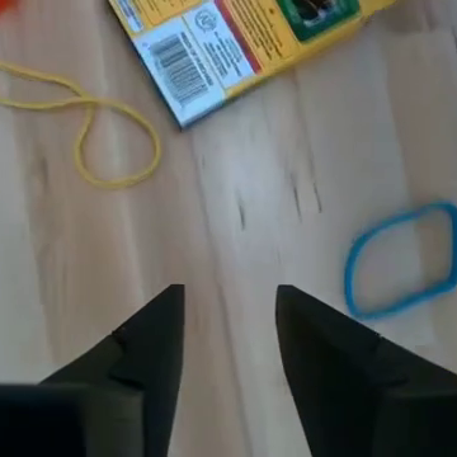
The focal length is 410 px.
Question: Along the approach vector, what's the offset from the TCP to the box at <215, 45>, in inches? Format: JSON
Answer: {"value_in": 3.9}

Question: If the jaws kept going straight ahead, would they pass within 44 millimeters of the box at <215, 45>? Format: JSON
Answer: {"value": false}

